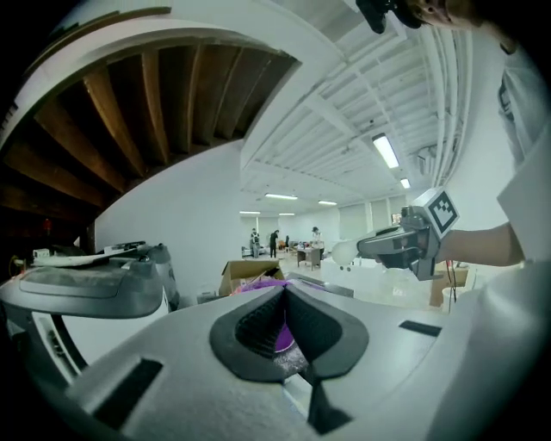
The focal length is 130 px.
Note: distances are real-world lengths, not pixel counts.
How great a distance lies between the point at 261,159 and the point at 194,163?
4.745 ft

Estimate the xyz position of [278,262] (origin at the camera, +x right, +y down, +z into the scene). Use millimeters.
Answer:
(-12, 459, 1364)

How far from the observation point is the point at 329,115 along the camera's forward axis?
1192mm

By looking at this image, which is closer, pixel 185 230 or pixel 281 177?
pixel 185 230

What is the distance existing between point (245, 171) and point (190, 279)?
2270 mm

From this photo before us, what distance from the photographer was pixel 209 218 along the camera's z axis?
1.41m

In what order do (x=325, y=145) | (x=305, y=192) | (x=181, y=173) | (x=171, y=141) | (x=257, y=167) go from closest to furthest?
(x=171, y=141) < (x=181, y=173) < (x=325, y=145) < (x=257, y=167) < (x=305, y=192)

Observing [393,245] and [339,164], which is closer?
[393,245]

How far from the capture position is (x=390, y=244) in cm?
17.9

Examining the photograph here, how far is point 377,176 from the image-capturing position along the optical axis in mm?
2974

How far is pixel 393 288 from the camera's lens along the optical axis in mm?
2124

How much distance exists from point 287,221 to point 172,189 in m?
5.29

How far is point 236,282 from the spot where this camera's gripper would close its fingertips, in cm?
116.1

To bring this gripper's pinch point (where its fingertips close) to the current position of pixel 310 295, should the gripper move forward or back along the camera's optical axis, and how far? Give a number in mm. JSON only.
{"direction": "back", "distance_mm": 22}

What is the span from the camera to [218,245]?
4.768 feet

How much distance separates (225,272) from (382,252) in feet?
3.89

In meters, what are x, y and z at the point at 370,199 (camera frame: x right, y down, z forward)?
(3.892, -0.875, 4.890)

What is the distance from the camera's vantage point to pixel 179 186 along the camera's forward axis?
3.949ft

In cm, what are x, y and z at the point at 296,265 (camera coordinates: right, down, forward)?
(63.8, 173.0, 472.0)

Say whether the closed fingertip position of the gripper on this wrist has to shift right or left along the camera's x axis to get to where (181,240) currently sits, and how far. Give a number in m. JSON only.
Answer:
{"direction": "left", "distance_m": 1.056}

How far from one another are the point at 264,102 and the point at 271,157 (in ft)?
4.26

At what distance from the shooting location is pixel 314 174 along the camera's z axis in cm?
319.5

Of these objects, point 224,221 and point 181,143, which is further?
point 224,221

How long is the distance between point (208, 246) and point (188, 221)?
36.5cm

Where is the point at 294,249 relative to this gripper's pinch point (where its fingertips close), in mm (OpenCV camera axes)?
(661, 1323, 5830)

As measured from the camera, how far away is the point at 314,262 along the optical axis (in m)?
4.38

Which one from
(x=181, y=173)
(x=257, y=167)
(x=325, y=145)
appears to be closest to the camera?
(x=181, y=173)
